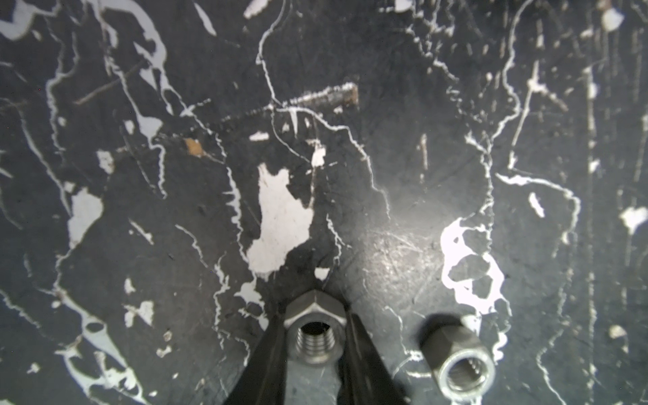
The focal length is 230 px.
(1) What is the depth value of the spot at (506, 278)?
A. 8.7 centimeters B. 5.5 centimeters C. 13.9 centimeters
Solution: A
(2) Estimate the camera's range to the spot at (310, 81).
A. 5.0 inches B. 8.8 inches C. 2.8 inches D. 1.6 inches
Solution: C
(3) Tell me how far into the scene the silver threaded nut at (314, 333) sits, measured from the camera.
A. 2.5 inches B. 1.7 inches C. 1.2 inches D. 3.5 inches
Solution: D
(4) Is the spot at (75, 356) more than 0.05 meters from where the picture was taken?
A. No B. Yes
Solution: B
